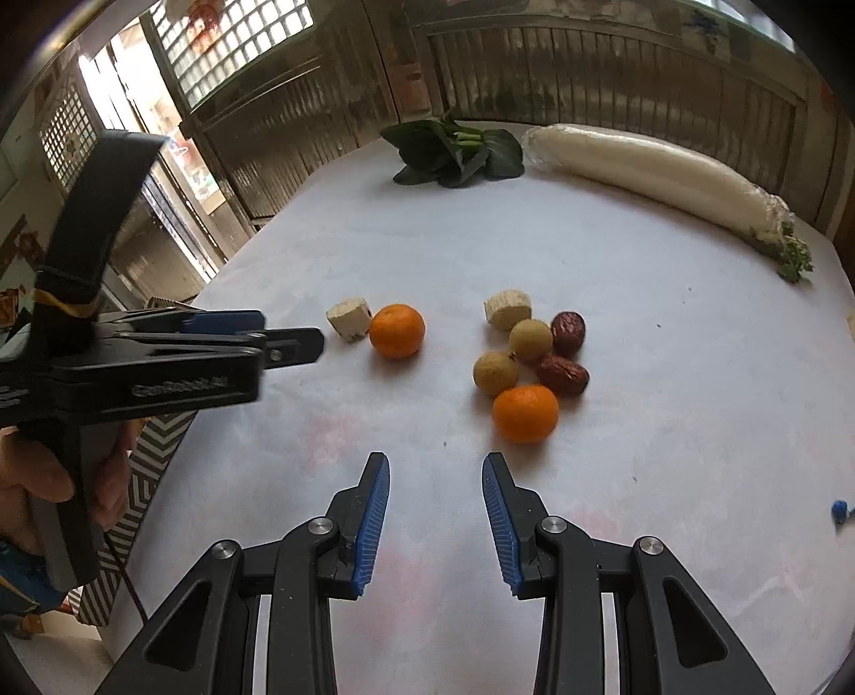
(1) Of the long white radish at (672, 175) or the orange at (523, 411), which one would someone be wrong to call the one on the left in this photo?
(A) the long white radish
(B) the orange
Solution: A
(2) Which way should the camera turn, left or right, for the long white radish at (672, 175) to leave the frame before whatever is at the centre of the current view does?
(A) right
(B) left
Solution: B
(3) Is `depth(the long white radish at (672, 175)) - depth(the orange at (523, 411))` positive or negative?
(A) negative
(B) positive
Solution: B
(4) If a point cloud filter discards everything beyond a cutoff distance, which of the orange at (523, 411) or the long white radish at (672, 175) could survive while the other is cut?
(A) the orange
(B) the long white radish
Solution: A
